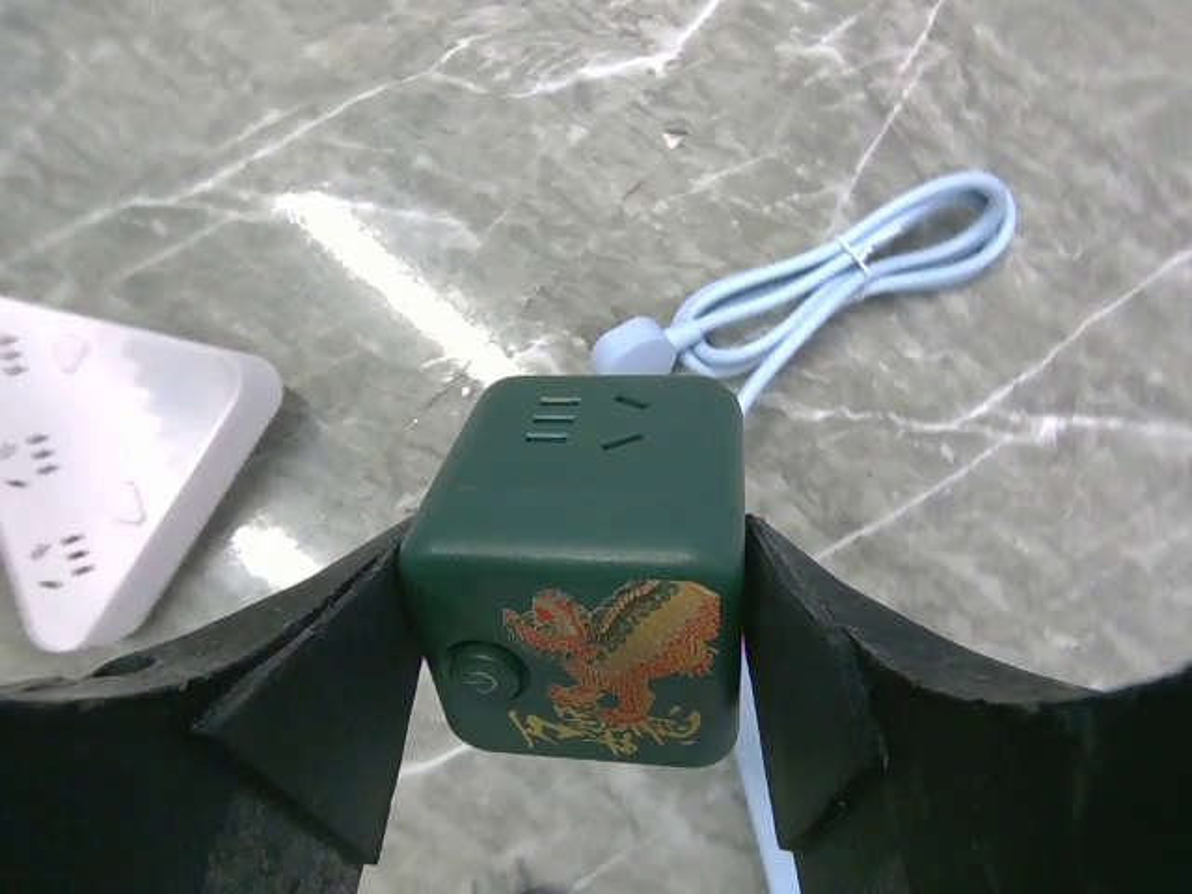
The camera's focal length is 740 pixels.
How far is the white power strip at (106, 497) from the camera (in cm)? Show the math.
Actual span: about 12.6 cm
Endpoints: (71, 651), (145, 332)
Span in pixels = sqrt((145 - 71)^2 + (651 - 332)^2) = 327 px
Distance from the camera = focal length * actual span / span in pixels = 740 * 12.6 / 327 = 28.5 cm
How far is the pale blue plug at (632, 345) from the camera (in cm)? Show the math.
Actual span: about 3.3 cm
Endpoints: (595, 345), (671, 345)
Span in pixels = 671 - 595 = 76 px
Distance from the camera = focal length * actual span / span in pixels = 740 * 3.3 / 76 = 32.1 cm
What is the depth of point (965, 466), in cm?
35.4
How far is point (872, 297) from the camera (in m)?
0.359
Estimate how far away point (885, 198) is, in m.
0.366
